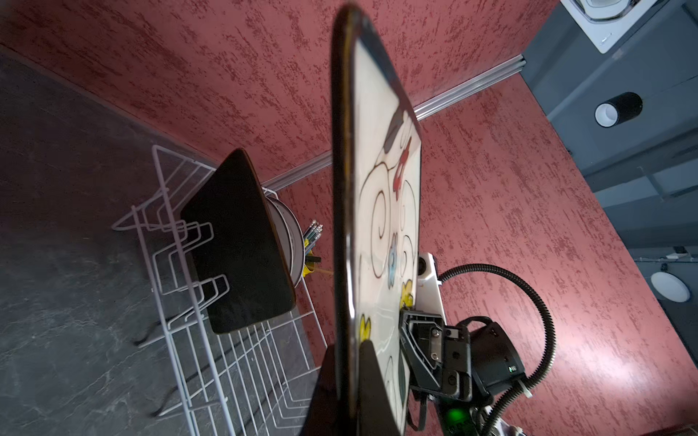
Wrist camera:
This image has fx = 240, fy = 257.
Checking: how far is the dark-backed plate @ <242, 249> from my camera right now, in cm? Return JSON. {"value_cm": 33.4}
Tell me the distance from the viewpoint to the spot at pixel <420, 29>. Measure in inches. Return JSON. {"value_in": 20.3}
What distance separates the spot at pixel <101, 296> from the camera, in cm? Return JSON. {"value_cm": 28.6}
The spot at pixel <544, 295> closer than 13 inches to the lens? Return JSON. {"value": false}
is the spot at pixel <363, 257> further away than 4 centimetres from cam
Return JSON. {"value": true}
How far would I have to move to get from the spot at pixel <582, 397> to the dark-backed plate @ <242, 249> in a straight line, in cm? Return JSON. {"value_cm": 93.3}
